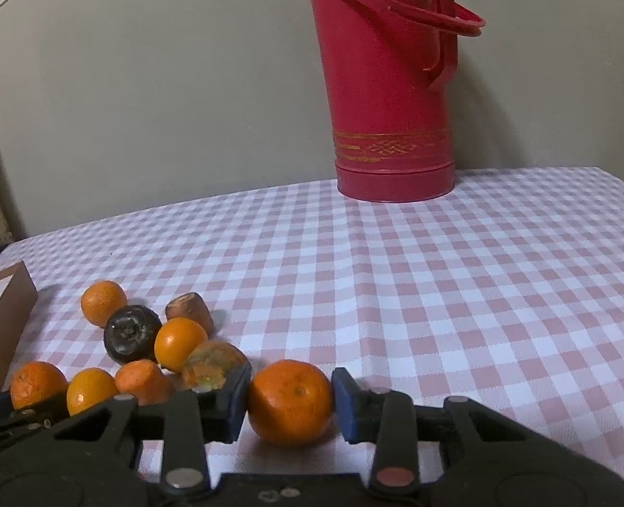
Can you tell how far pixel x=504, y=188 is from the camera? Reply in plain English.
In this image, the depth of pixel x=504, y=188 is roughly 40.4 centimeters.
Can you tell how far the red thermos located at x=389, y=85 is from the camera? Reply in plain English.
In this image, the depth of the red thermos located at x=389, y=85 is roughly 34.0 centimeters.
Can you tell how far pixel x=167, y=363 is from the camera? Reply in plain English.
In this image, the depth of pixel x=167, y=363 is roughly 18.4 centimeters.
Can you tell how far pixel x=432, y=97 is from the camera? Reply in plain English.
In this image, the depth of pixel x=432, y=97 is roughly 35.1 centimeters.
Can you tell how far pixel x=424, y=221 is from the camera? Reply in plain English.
In this image, the depth of pixel x=424, y=221 is roughly 34.2 centimeters.
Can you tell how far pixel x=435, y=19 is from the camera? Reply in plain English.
In this image, the depth of pixel x=435, y=19 is roughly 26.1 centimeters.
